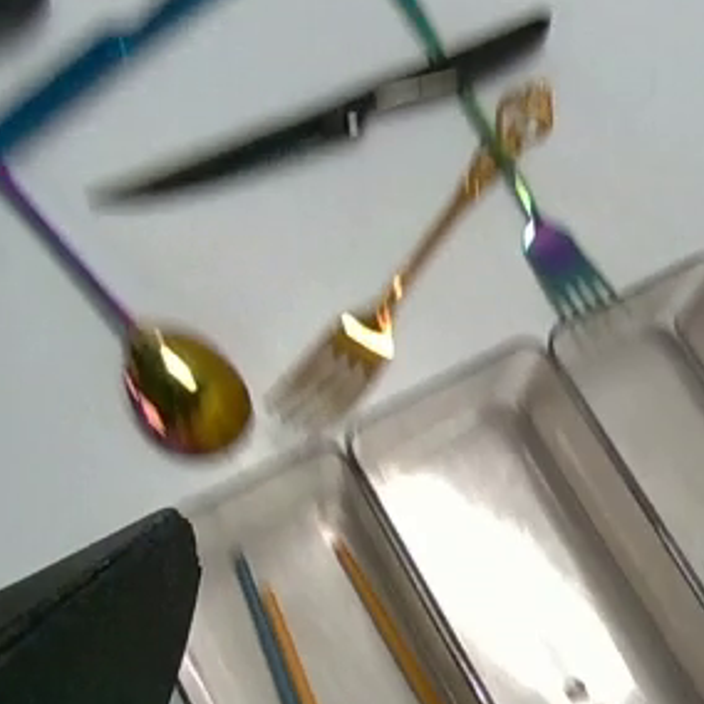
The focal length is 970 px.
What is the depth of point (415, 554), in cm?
37.0
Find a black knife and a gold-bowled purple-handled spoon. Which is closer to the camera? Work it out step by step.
Black knife: at (415, 85), depth ~ 43.2 cm
Gold-bowled purple-handled spoon: at (189, 400), depth ~ 36.6 cm
Compare the depths: 36.6 < 43.2
Answer: gold-bowled purple-handled spoon
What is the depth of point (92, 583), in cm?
11.1
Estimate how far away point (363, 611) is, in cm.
36.1
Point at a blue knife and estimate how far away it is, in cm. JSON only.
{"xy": [112, 48], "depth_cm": 41.8}
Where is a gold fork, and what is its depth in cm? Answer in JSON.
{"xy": [323, 387], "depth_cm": 38.5}
